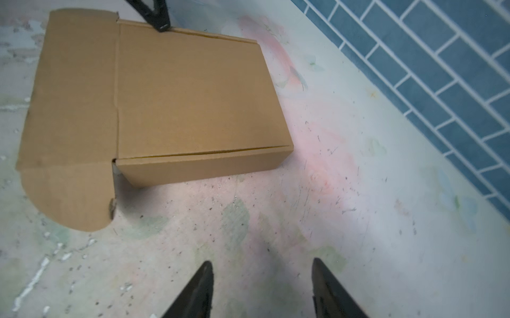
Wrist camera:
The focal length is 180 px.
Determine the lateral and vertical displacement of the end effector required to align it with the box at (165,104) in the end effector's frame. Use a full sentence.

For the TCP to aim directly at the box at (165,104), the required in-plane correction is 8.2 centimetres to the left and 6.2 centimetres up.

What's the forward offset of the box at (165,104) from the fingertips along the tool axis? Use a full sentence.

The along-axis distance from the fingertips to the box at (165,104) works out to 10.5 centimetres.

